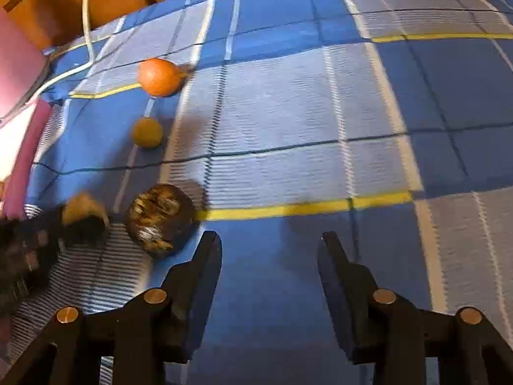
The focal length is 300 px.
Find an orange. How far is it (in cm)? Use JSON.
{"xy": [160, 76], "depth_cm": 25.1}
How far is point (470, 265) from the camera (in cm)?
12.8
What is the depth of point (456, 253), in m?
0.135
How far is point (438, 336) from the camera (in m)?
0.063
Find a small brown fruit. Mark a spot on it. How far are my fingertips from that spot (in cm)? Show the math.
Where the fingertips would meet: pixel (271, 241), depth ≈ 12.9 cm
Small brown fruit: pixel (146, 132), depth ≈ 22.8 cm
Forward = object depth - fingertip depth = 22.8 - 12.9 = 9.9 cm
Right of the fingertips ≈ -9.9 cm
Down from the fingertips ≈ -5.7 cm
Straight-line distance = sqrt(forward^2 + right^2 + down^2) = sqrt(9.9^2 + (-9.9)^2 + (-5.7)^2) = 15.1 cm
